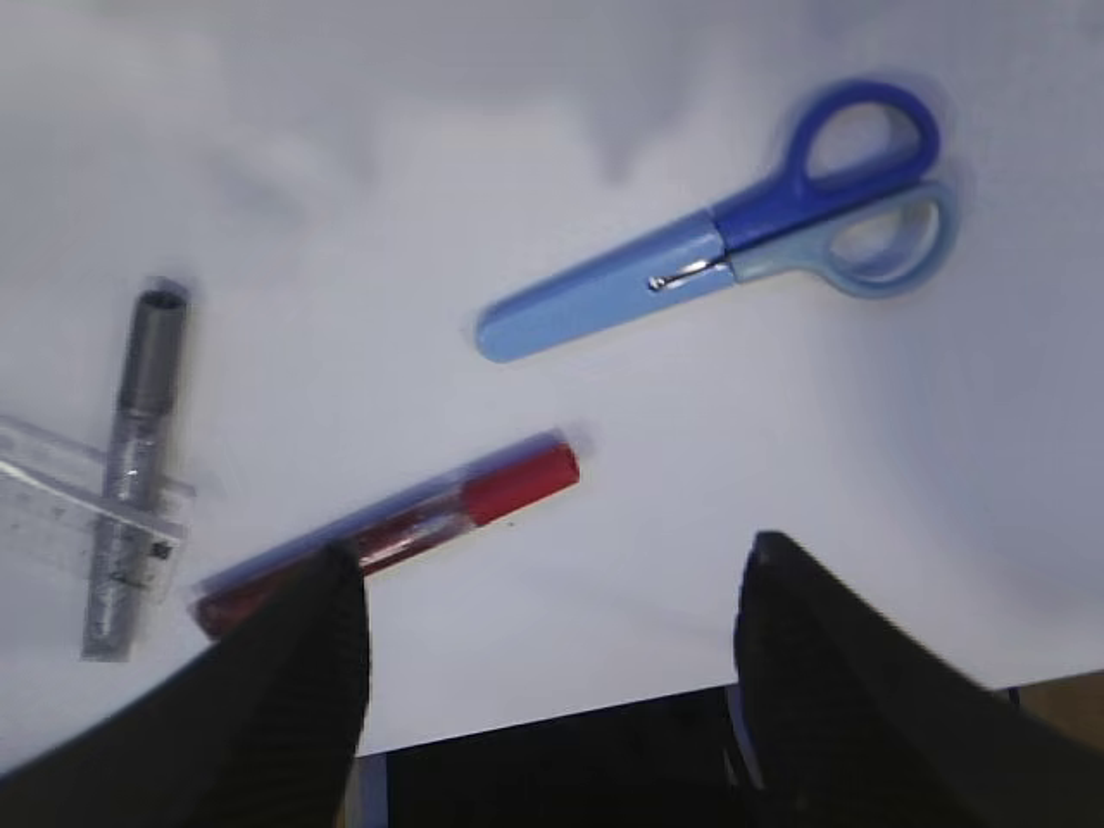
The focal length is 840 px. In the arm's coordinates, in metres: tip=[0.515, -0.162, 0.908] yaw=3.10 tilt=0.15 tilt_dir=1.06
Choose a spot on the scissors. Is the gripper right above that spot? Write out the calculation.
Scissors: at (725, 250)
Going straight down, the gripper lands at: (568, 244)
Offset right in the image ≈ 0.040 m
Offset up in the image ≈ 0.001 m
Image right, in the arm's axes = (cos(yaw), sin(yaw)) = (cos(3.10), sin(3.10)) = (-0.999, 0.042)
Image up, in the arm's axes = (-sin(yaw), cos(yaw)) = (-0.042, -0.999)
Move = offset right × image right + offset up × image up = 0.040 × (-0.999, 0.042) + 0.001 × (-0.042, -0.999) = (-0.040, 0.001) m
New position = tip + move = (0.515, -0.162) + (-0.040, 0.001) = (0.475, -0.161) m
Length of the move = √((-0.040)² + 0.001²) = 0.040 m
Lined up (within 0.02 m)? 0.040 ≥ 0.02, so no
